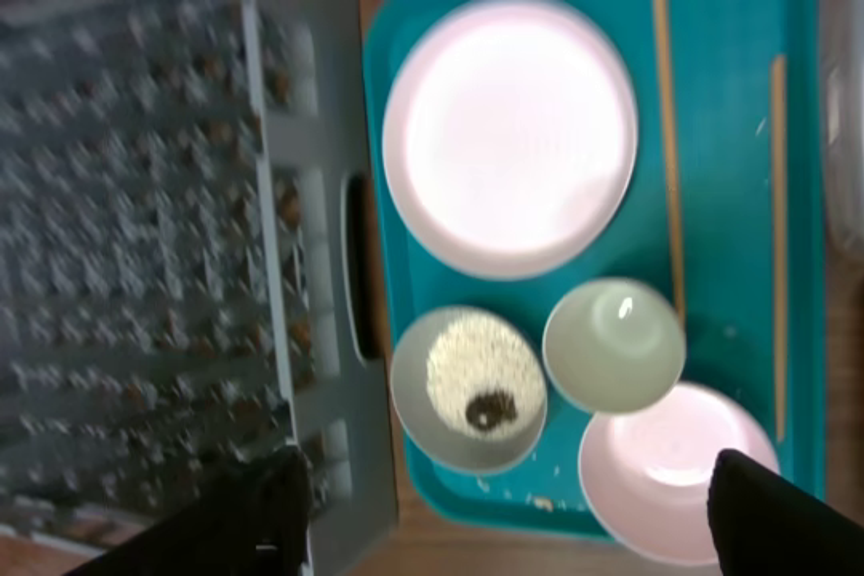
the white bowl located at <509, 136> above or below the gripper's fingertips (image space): above
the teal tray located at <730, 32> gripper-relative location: 5.3in right, 3.2in up, 11.1in forward
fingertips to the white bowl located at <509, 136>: 12.2in
